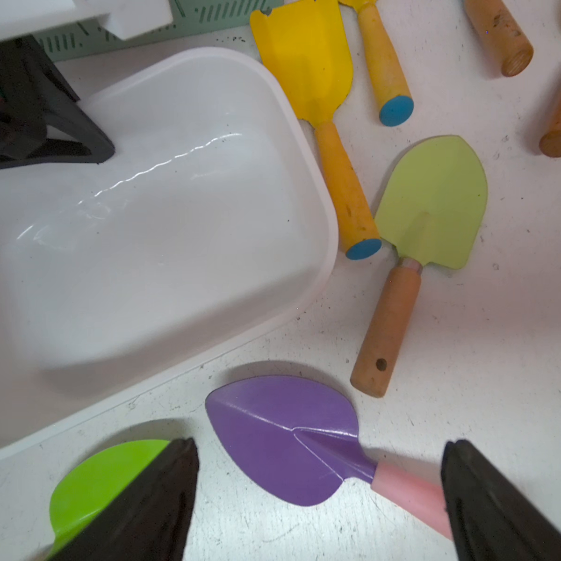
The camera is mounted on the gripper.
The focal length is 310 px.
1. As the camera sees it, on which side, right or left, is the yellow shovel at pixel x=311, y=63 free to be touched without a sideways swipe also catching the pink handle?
left
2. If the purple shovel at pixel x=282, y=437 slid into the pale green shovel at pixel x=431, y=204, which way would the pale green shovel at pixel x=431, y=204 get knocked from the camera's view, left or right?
right
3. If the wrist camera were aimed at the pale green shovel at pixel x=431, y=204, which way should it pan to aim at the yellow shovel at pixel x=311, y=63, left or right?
left
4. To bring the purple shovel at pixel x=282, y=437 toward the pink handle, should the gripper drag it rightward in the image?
yes
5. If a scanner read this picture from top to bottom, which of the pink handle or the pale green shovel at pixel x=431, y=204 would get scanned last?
the pink handle
